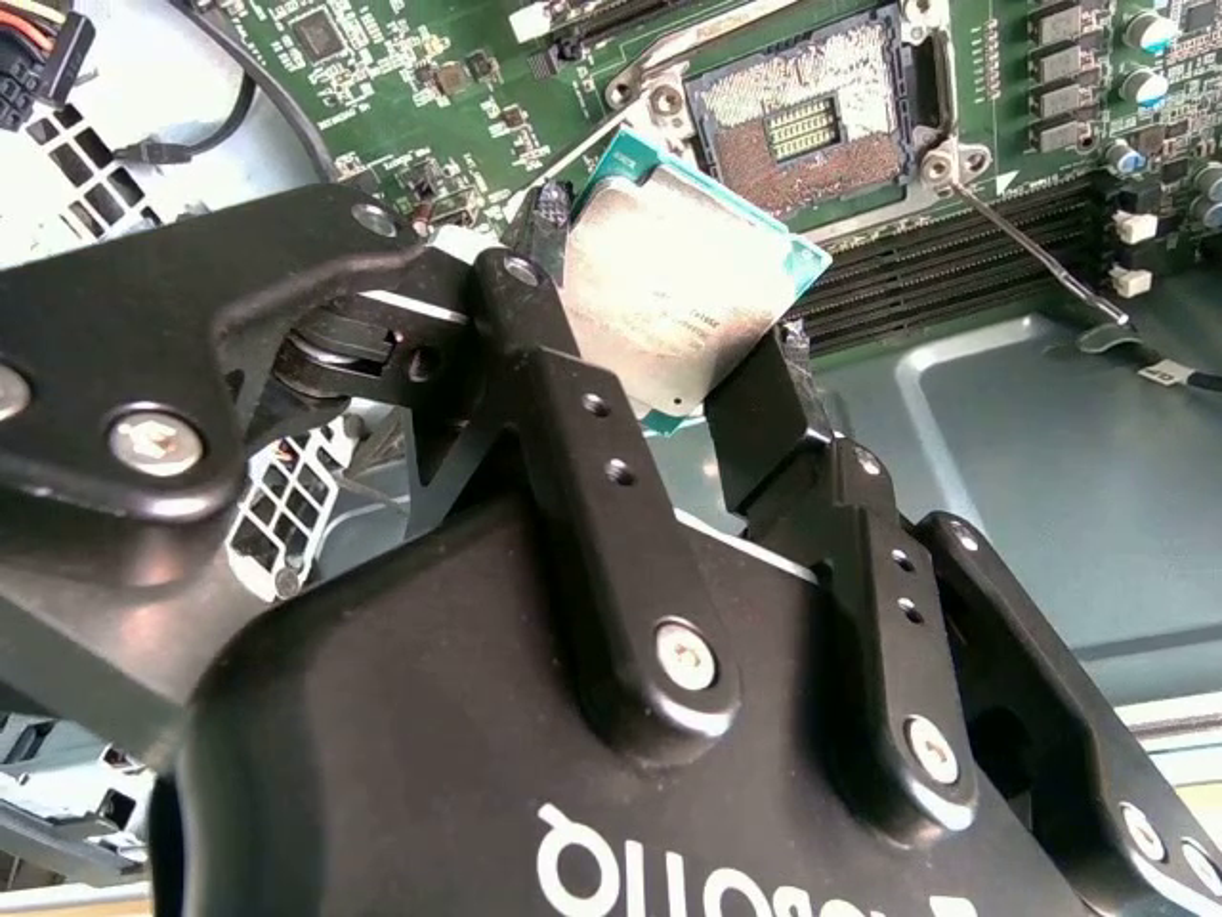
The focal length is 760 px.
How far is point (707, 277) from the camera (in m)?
0.145
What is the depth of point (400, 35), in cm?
20.8
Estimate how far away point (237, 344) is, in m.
0.080
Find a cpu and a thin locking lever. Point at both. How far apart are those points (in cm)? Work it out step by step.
Cpu: pixel (678, 268), depth: about 14.4 cm
Thin locking lever: pixel (1049, 262), depth: about 19.8 cm
Offset across the image: about 10.4 cm
Depth offset = 19.8 - 14.4 = 5.4 cm
Straight-line distance = sqrt(offset across the image^2 + depth offset^2) = sqrt(10.4^2 + 5.4^2) = 11.7 cm
